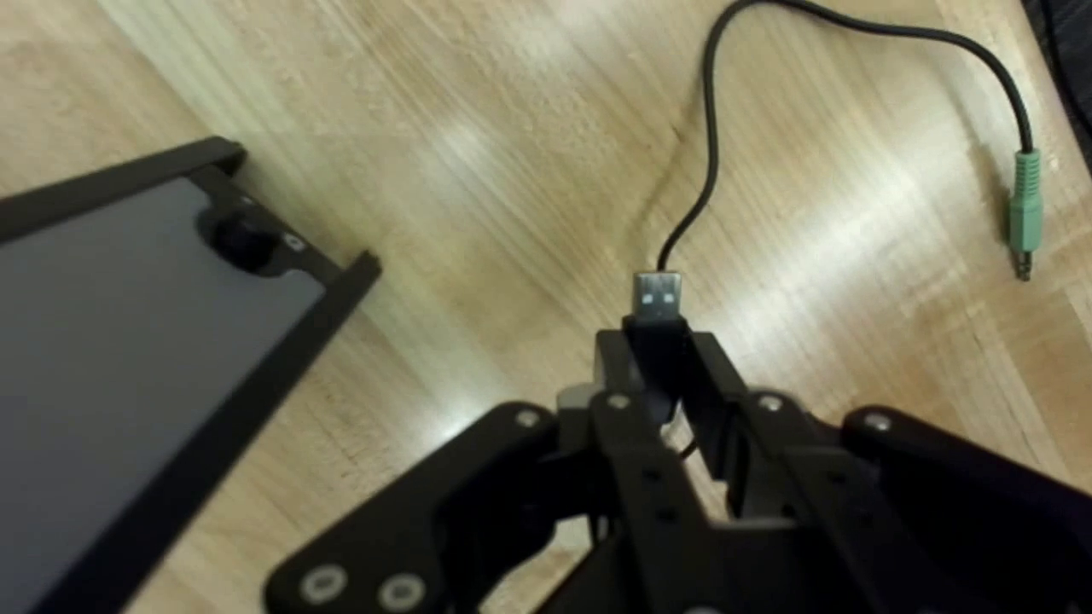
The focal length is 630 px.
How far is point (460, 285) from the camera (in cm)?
22.2
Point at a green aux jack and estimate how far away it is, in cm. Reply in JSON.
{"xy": [1026, 204], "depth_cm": 21.0}
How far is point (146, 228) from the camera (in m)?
0.14
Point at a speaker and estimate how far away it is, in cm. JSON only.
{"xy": [129, 341], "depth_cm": 11.4}
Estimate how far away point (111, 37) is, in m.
0.19
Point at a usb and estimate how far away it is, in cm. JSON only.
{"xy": [657, 294], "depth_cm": 16.5}
